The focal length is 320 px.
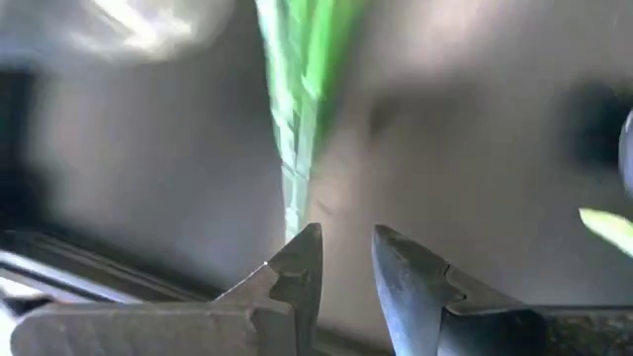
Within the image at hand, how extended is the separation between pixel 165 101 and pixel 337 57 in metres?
0.072

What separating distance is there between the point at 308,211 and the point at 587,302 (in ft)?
0.531

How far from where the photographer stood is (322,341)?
0.640 ft

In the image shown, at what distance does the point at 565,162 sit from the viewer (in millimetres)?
137

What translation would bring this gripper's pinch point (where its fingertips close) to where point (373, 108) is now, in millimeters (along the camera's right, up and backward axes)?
(12, 48, -20)

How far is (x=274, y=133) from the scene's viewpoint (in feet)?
0.442

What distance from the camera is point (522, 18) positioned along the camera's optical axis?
0.113 m

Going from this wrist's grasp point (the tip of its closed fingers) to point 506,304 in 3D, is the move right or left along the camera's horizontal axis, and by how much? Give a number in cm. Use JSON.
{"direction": "right", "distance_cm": 2.3}

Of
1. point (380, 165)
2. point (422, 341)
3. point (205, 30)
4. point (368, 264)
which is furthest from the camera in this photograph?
point (368, 264)

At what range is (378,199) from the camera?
0.489 ft

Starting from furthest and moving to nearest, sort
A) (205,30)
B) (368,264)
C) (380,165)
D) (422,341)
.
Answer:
(368,264) > (380,165) > (205,30) > (422,341)

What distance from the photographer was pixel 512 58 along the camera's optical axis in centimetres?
11.9

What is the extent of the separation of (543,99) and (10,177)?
0.775 feet

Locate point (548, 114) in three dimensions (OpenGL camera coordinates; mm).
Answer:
(93, 27, -128)

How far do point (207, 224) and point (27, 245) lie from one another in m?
0.090

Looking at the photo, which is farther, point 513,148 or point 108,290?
point 108,290

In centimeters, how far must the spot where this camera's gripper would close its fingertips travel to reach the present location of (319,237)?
1.9

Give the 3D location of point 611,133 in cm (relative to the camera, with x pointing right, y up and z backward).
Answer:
(12.0, 2.0, -13.0)

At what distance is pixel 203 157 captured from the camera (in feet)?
0.464

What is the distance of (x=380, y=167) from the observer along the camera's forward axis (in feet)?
0.466

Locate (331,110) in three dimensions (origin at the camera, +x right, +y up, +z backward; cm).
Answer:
(0.5, 2.9, -12.9)

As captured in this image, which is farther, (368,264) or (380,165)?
(368,264)

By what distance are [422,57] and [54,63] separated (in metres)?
0.142

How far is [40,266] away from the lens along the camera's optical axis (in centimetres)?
15.5

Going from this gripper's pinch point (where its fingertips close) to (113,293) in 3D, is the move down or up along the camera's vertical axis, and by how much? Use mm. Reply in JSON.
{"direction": "down", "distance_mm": 38}

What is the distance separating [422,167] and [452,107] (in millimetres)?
28

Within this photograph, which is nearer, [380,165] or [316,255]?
[316,255]
